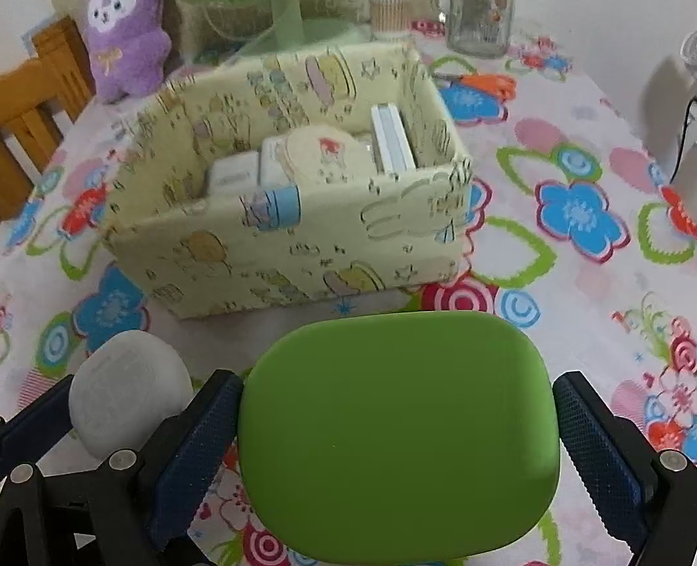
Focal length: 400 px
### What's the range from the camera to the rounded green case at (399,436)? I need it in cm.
Around 9.9 centimeters.

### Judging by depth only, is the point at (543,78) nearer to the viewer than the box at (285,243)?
Nope.

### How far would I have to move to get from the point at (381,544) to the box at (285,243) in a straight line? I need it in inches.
Around 5.7 inches.

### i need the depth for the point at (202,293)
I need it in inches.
Around 9.1 inches.

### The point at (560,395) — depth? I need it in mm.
Around 102 millimeters.

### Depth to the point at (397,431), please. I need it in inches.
Around 3.9 inches.

